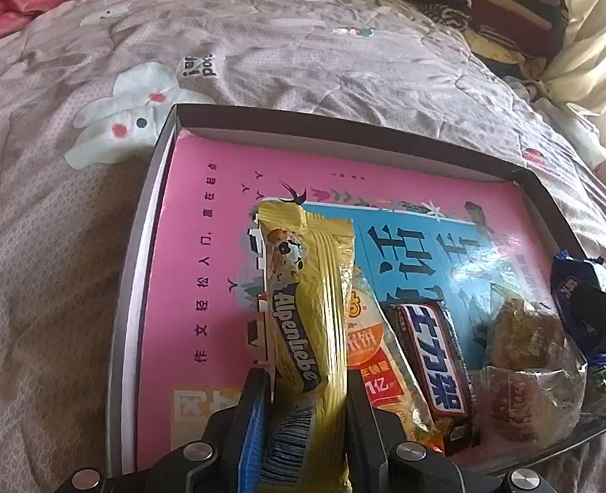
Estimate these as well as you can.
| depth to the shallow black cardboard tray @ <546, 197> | 27.5 centimeters |
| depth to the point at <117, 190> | 19.6 centimeters |
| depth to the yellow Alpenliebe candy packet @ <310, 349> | 10.4 centimeters |
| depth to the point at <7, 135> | 20.8 centimeters |
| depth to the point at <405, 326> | 16.3 centimeters |
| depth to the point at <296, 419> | 9.7 centimeters |
